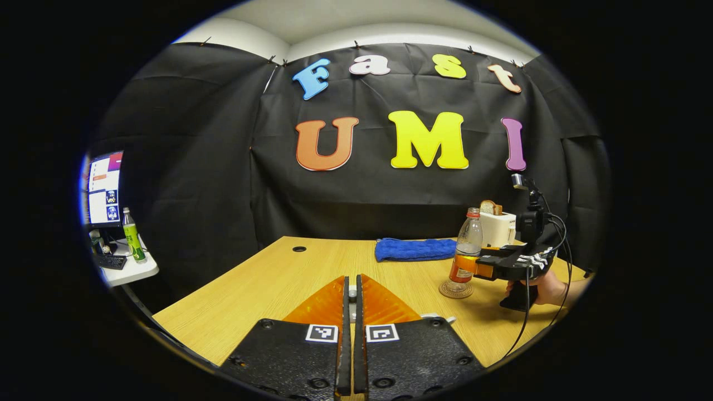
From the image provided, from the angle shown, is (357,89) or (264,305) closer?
(264,305)

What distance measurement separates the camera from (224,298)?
26.4cm

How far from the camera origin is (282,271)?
0.449 meters

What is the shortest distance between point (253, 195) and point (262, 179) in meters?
0.103

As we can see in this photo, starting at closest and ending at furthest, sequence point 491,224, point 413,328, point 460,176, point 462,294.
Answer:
point 413,328
point 462,294
point 491,224
point 460,176

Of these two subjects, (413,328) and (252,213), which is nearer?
(413,328)

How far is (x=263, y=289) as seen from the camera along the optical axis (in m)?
0.342

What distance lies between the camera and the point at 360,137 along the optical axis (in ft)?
2.409

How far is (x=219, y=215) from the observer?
24.82 inches

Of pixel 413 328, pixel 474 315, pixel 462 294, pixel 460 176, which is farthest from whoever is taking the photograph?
pixel 460 176

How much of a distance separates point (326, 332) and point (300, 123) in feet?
3.076

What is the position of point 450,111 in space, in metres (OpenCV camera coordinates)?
(0.443, -0.493, 0.637)

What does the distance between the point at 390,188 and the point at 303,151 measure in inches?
17.32

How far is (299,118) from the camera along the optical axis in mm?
786

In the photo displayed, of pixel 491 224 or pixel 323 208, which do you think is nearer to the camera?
pixel 491 224

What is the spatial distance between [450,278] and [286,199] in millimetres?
747

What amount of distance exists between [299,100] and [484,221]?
1091 millimetres

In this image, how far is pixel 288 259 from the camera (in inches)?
21.08

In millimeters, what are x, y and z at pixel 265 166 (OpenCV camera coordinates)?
(-446, -214, 789)

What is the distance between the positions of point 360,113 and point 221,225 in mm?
870

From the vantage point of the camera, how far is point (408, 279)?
0.431 m

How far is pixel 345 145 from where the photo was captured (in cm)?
74.9

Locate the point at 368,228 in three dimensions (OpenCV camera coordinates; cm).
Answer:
(5.6, 11.7, 75.9)
